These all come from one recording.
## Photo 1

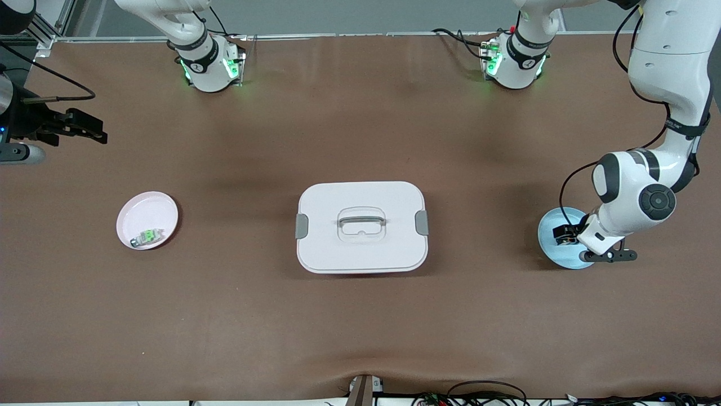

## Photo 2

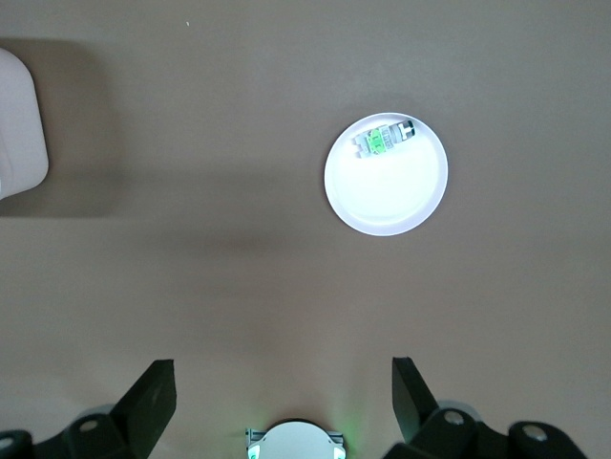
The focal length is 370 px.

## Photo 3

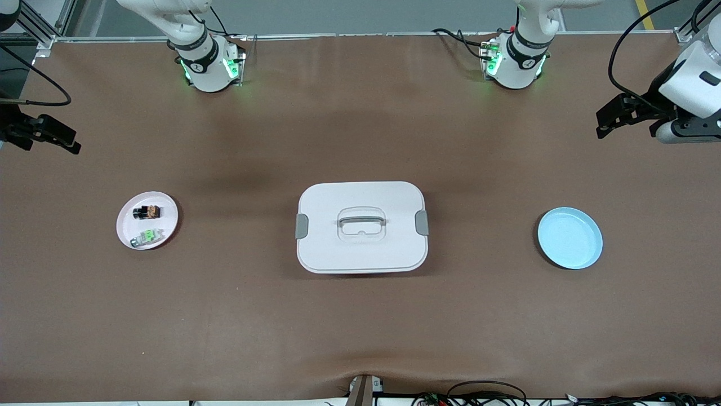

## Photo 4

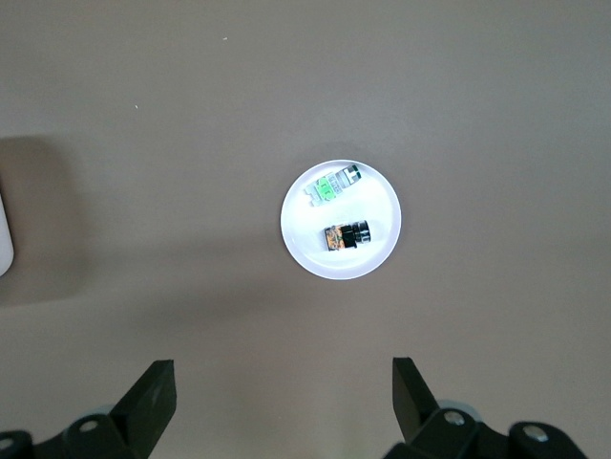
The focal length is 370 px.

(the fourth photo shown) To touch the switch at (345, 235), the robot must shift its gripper 2.8 inches to the right, 0.3 inches up and 15.6 inches forward.
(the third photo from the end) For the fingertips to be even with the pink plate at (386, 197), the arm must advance 16.5 inches.
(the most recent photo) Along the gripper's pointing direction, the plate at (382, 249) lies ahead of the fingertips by 16.5 inches.
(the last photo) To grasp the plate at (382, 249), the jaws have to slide right.
